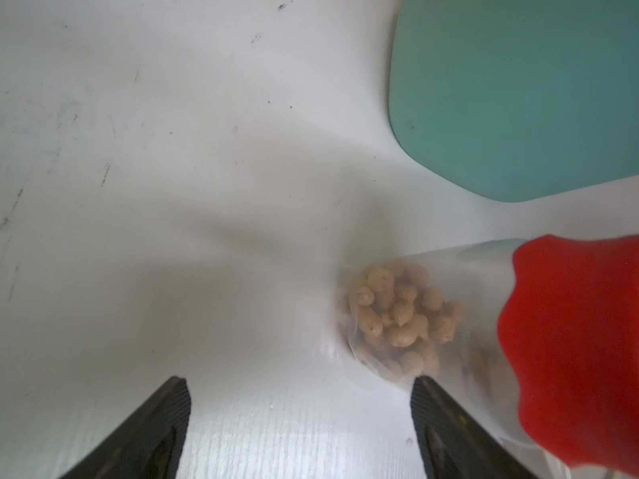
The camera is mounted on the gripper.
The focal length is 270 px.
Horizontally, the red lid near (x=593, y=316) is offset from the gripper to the right.
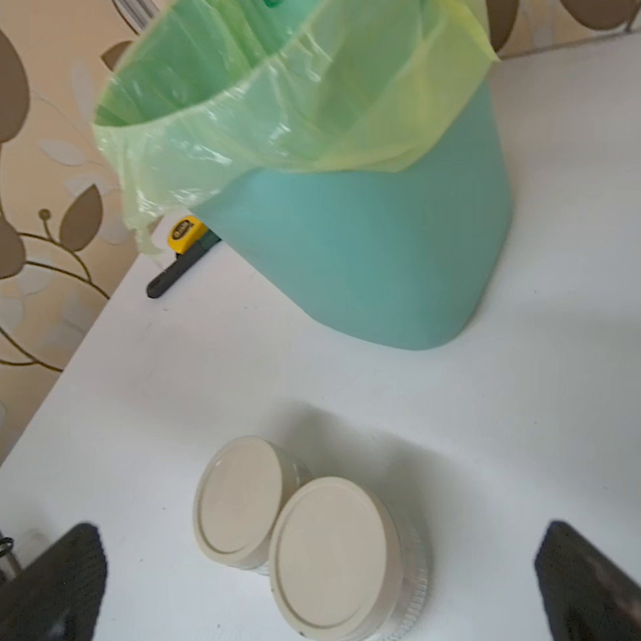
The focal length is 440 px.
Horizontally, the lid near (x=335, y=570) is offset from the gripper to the right.
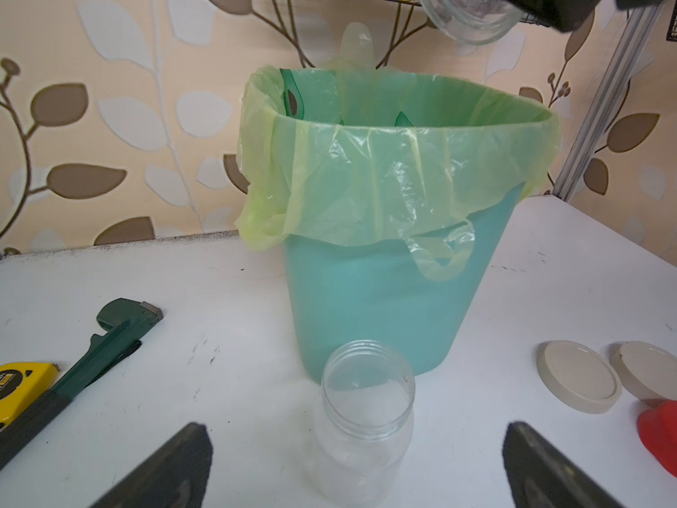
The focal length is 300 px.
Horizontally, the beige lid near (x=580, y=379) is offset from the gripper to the right.
